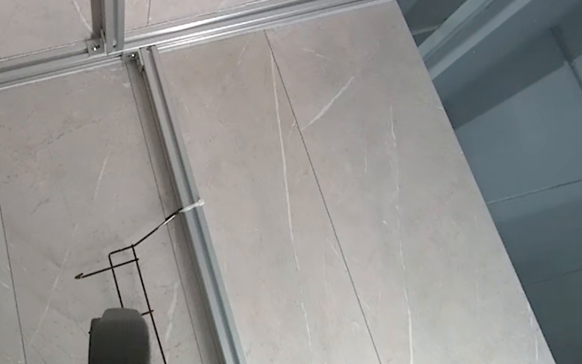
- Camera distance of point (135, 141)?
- 79.8 centimeters
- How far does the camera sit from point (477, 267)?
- 91.4 centimeters
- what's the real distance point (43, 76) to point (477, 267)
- 74.5 centimeters
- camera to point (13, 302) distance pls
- 67.5 centimeters
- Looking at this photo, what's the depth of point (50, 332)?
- 68.1 centimeters
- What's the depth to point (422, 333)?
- 85.8 centimeters
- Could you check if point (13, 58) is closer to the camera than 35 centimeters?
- no
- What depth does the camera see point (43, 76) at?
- 76.6 centimeters
